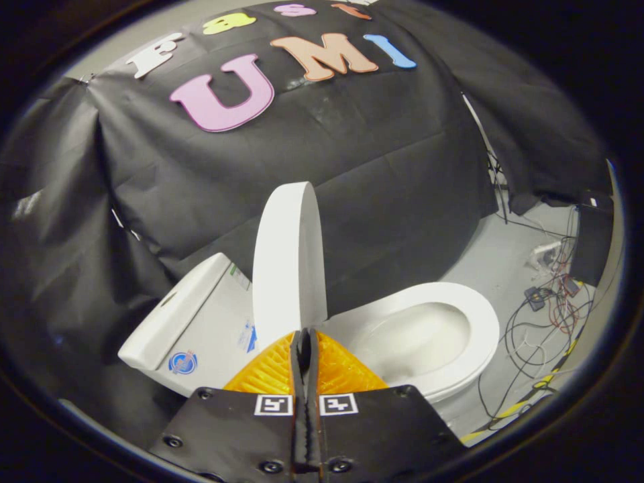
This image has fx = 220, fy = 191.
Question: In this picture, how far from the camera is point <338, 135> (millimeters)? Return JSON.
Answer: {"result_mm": 600}

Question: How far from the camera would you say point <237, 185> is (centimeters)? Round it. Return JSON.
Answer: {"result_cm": 59}

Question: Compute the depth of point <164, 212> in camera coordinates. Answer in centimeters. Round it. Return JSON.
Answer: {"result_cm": 55}

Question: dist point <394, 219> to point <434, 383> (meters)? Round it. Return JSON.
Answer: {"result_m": 0.60}

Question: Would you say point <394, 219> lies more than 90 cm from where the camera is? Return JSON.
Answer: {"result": false}

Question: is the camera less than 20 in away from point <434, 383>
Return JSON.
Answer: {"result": true}

